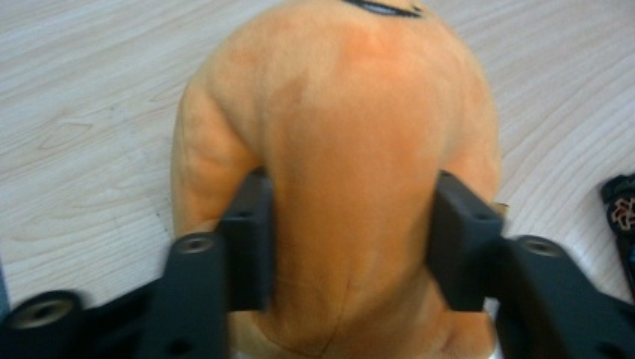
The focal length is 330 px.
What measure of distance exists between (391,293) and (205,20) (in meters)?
0.246

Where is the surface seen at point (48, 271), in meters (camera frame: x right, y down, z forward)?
(-0.137, 0.047, 0.165)

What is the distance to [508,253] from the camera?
2.65 inches

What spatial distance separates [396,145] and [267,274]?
45 mm

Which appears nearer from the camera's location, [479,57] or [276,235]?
[276,235]

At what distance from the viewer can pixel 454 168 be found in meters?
0.103

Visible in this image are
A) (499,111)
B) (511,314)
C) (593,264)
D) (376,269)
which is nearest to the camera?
(511,314)

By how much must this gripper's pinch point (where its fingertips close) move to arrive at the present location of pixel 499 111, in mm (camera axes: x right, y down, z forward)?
(106, -51, 92)

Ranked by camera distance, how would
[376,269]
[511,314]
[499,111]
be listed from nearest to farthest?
[511,314]
[376,269]
[499,111]

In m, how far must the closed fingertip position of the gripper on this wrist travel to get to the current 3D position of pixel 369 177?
0.033

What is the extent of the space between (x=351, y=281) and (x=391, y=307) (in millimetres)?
14

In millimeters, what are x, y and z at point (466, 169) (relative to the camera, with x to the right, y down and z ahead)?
(49, -3, 106)

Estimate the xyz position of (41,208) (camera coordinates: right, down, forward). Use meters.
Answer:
(-0.155, 0.016, 0.180)

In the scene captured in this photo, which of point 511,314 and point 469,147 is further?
point 469,147

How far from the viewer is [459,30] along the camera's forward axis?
23.8 centimetres

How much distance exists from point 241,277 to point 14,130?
22.4 cm

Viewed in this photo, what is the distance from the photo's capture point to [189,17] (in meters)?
0.249

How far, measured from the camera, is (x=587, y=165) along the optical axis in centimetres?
18.7

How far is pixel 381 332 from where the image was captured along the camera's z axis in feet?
0.290

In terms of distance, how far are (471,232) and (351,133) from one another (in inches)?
1.41

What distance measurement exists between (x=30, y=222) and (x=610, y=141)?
1.107 feet

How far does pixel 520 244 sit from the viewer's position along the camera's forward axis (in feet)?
0.222

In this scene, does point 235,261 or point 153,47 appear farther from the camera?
point 153,47

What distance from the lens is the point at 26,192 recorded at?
185 mm

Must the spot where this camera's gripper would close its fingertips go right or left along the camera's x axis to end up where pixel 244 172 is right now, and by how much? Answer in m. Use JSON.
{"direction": "left", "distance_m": 0.031}

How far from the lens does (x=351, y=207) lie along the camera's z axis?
0.082 metres

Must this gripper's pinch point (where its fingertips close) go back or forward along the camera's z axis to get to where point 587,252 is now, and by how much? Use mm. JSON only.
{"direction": "forward", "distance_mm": 52}
